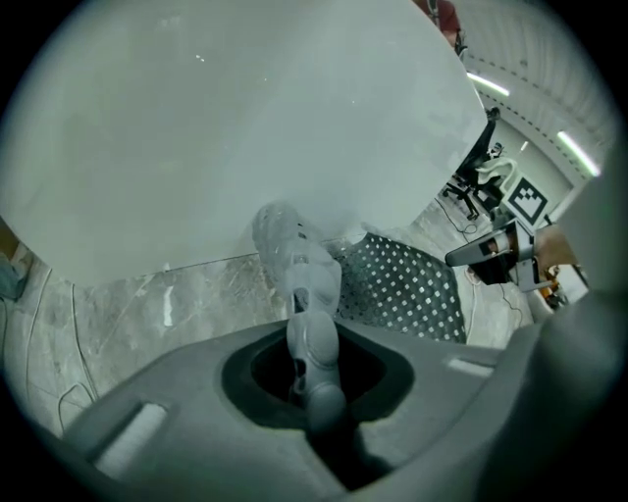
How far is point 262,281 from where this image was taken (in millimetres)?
330

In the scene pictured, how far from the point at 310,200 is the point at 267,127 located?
16.3 centimetres

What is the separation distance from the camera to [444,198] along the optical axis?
123.4 centimetres

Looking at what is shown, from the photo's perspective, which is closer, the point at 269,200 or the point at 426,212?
the point at 269,200

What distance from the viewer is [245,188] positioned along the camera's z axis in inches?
8.66

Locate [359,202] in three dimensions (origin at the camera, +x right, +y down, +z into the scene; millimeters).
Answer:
(121, -122, 364)

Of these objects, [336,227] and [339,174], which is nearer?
[339,174]

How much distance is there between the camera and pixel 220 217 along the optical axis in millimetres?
242

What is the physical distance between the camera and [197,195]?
0.621 ft

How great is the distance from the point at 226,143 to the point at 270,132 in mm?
59

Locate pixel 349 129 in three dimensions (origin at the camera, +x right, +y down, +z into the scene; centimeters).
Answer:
(5.8, -19.0, 19.4)

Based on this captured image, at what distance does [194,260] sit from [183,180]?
8.31 inches

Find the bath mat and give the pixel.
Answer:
(402,289)

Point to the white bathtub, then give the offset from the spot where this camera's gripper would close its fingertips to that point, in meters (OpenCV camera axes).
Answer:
(246, 128), offset (-0.091, -0.205, 0.037)

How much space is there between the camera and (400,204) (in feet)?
1.48

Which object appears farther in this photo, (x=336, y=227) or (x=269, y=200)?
(x=336, y=227)

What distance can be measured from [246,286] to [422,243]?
0.72 m

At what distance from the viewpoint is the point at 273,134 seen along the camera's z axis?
167 mm

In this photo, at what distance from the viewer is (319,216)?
1.160ft
